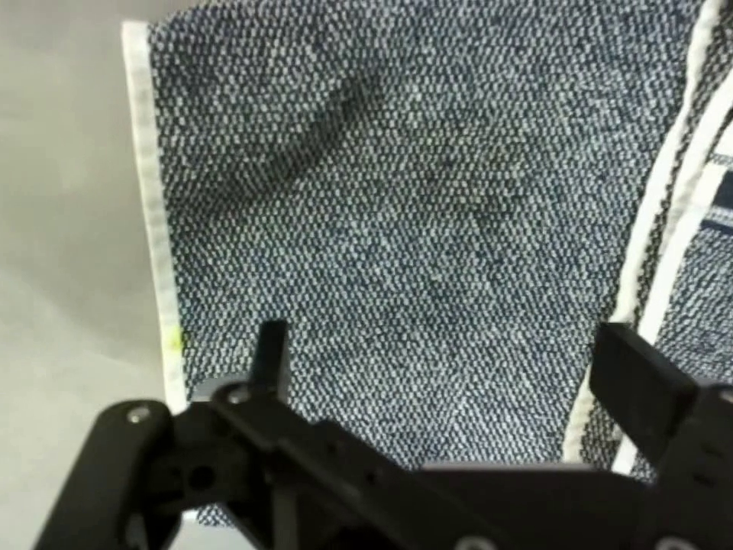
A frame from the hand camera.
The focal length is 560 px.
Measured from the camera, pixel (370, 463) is 8.8 cm away.
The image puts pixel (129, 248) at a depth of 22.7 cm.
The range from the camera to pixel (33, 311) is 22.8 cm.
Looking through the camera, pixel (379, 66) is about 21.2 cm away.
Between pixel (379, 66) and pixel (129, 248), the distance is 12.4 cm.
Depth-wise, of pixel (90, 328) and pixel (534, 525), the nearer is pixel (534, 525).
